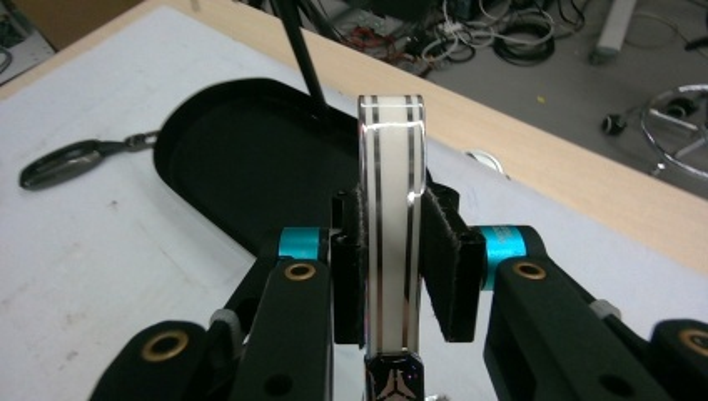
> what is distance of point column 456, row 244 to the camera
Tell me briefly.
Along the camera's viewing axis, point column 456, row 244 is 7.4 cm out.
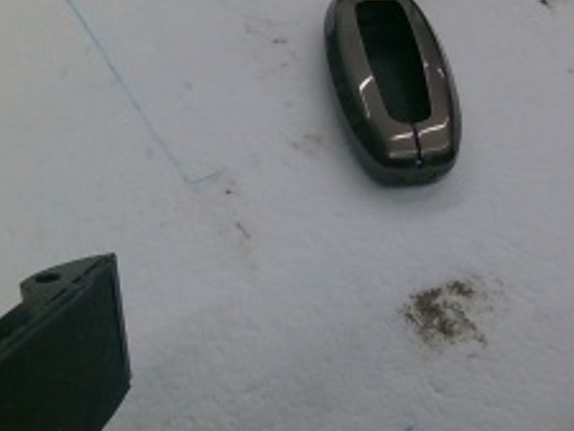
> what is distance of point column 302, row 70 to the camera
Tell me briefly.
Along the camera's viewing axis, point column 302, row 70 is 21.3 cm out.
